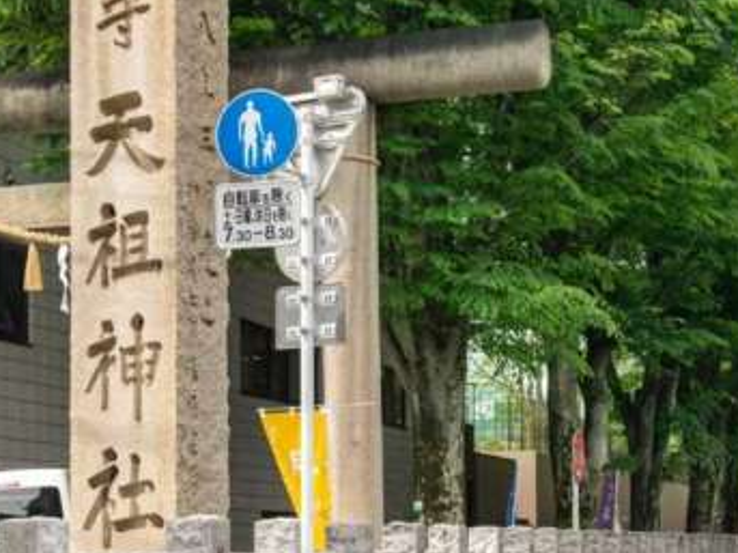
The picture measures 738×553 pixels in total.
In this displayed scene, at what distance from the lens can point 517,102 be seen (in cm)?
1920

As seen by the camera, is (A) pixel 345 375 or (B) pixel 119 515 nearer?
(B) pixel 119 515

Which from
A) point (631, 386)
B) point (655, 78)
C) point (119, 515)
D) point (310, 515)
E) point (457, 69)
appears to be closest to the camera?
point (310, 515)

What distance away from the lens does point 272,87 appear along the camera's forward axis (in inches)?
573

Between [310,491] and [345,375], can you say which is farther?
[345,375]

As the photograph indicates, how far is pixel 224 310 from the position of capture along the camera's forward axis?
40.9ft

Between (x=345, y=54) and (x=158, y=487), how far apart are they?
4650 mm

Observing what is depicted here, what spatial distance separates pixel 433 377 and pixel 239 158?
33.7 feet

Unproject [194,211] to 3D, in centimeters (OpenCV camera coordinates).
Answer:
(-125, -46, 1206)

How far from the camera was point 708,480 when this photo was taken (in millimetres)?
39847

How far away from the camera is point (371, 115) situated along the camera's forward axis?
1467 cm

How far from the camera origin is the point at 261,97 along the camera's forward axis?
1009 cm

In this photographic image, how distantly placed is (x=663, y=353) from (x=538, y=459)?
22591mm

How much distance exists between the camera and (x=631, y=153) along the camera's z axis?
19768 millimetres

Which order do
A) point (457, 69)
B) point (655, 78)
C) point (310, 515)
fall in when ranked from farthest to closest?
point (655, 78) > point (457, 69) > point (310, 515)

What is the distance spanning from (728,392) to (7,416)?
1871 centimetres

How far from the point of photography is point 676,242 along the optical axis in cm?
2538

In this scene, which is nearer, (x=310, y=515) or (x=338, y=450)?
(x=310, y=515)

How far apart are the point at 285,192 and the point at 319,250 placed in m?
0.44

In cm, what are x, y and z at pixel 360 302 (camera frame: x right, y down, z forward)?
(-8, 23, 1493)

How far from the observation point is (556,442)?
27717 millimetres

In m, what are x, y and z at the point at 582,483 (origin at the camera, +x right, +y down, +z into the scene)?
(3.42, 3.32, 27.12)

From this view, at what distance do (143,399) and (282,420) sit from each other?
1.66 m
